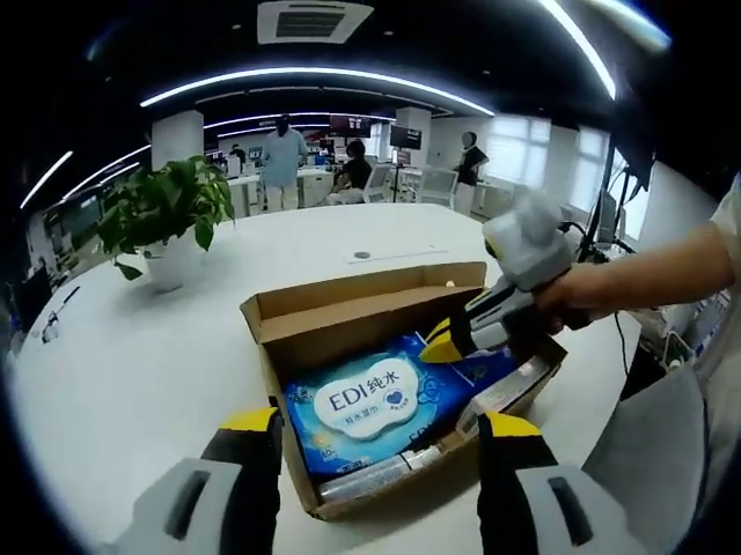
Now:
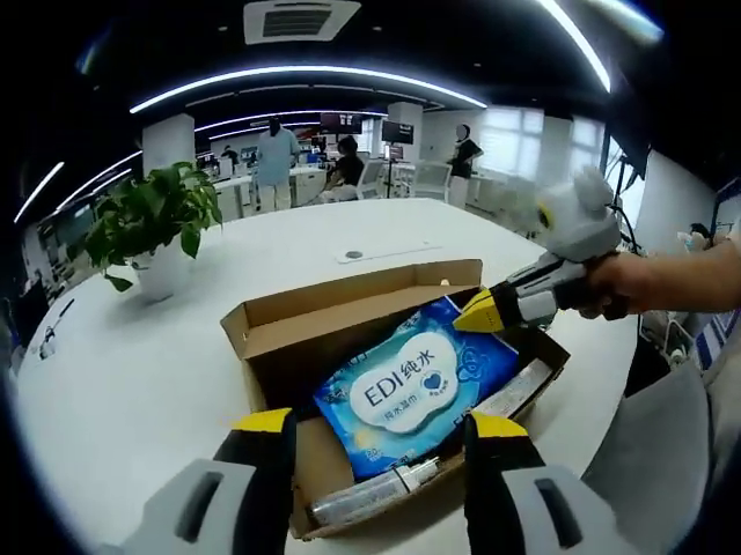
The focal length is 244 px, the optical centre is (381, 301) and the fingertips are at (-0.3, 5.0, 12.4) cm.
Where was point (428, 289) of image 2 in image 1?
[435, 289]
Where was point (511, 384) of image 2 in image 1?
[510, 377]
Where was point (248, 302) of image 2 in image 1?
[260, 294]
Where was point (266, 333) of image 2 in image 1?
[278, 324]
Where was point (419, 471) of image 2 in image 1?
[424, 456]
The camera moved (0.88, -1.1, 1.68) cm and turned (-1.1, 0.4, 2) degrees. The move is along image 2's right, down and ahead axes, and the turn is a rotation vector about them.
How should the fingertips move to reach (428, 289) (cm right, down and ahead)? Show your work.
Match in image 1: (435, 289)
Lens distortion: small
With the camera's turn undone = (435, 289) rotated by (1.1, -0.4, -2) degrees = (433, 282)
Parallax in y = 282 - 289 = -7 px, too small to triangulate
Depth ≈ 35.7 cm
Right of the camera = (x - centre x) · depth / focal length = (428 - 381) · 35.7 / 244 = 6.9 cm
Down from the camera = (y - centre y) · depth / focal length = (289 - 301) · 35.7 / 244 = -1.8 cm
Offset = (right, down, depth) - fingertips = (6.9, -1.8, 35.7) - (-0.3, 5.0, 12.4) = (7.2, -6.8, 23.3) cm
Between the fingers? no
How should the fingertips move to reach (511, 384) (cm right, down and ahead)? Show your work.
Match in image 1: (510, 377)
Lens distortion: too large to triangulate
Depth ≈ 20.2 cm
Right of the camera ≈ 12.5 cm
Down from the camera ≈ 8.0 cm
Offset = (right, down, depth) - fingertips = (12.5, 8.0, 20.2) - (-0.3, 5.0, 12.4) = (12.8, 3.0, 7.8) cm
Between the fingers? no
